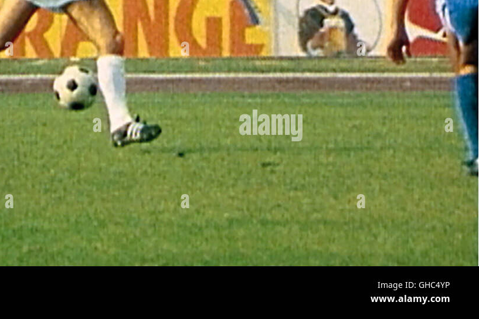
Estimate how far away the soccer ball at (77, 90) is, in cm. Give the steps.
Endpoints: (75, 64), (75, 111)
True span ≈ 22.7 cm
Span in pixels = 111 − 64 = 47 px
Focal length ≈ 1880 px
Depth = focal length × true span ÷ span in pixels = 1880 × 22.7 ÷ 47 = 908.0 cm
